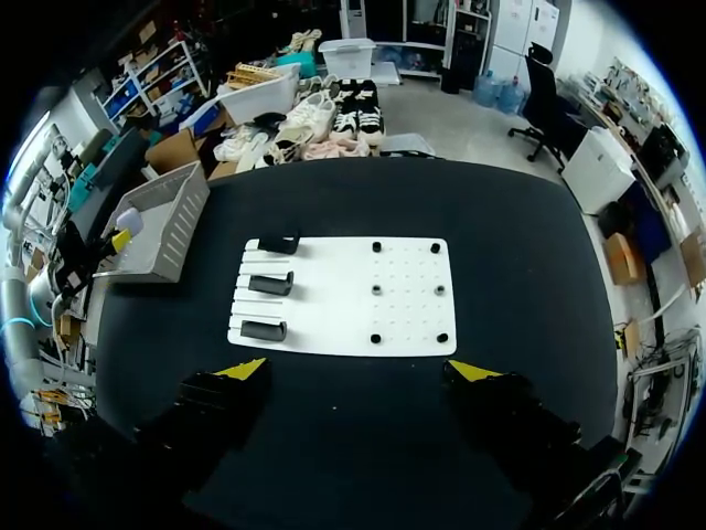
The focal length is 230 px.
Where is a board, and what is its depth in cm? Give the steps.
Pixel: (331, 315)
Opposite edges: (342, 236), (342, 356)
Size in pixels = 356 - 236 = 120 px
Actual size ≈ 16.0 cm
Distance = focal length · actual size / size in pixels = 230 · 16.0 / 120 = 30.7 cm
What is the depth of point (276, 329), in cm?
25.9
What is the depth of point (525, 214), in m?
0.335
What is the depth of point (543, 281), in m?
0.286
